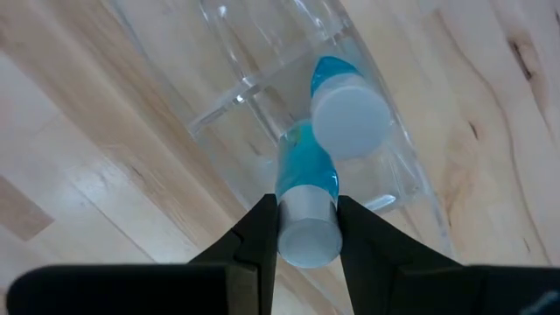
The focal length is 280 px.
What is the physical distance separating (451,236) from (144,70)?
24.4 centimetres

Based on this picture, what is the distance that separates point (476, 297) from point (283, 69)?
0.153 metres

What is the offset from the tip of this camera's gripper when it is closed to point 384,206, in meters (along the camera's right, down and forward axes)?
(0.065, 0.016, 0.095)

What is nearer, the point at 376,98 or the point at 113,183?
the point at 376,98

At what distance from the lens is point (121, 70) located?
180 mm

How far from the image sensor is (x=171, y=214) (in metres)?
0.225

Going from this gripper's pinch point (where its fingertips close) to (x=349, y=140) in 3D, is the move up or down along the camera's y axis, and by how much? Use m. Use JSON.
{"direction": "up", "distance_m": 0.024}

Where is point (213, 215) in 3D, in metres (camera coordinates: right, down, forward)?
(-0.052, 0.045, 0.221)

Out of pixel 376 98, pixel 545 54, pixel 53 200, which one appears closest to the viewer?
pixel 376 98

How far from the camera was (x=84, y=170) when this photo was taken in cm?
21.4

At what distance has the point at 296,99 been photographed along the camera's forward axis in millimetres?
177

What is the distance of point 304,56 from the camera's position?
166mm

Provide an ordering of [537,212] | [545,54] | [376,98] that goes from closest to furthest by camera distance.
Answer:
[376,98]
[545,54]
[537,212]

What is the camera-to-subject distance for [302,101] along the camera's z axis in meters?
0.178

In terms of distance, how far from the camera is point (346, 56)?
164mm

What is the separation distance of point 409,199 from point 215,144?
141mm

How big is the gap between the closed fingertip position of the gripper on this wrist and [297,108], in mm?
87

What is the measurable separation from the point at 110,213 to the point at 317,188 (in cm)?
20.3

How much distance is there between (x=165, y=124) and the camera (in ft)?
0.632

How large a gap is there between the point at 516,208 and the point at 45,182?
35.2 cm

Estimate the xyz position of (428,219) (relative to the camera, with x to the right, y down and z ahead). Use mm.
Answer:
(108, 44, 205)

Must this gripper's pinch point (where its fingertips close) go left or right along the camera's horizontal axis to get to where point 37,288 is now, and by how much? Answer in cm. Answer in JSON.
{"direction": "left", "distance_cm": 4.2}

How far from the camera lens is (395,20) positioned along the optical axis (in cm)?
15.4

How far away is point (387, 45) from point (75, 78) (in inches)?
7.74

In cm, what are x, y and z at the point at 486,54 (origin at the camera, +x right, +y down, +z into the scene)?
(11.5, -5.8, 15.7)

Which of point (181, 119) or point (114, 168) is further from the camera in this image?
point (114, 168)

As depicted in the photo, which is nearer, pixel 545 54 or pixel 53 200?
pixel 545 54
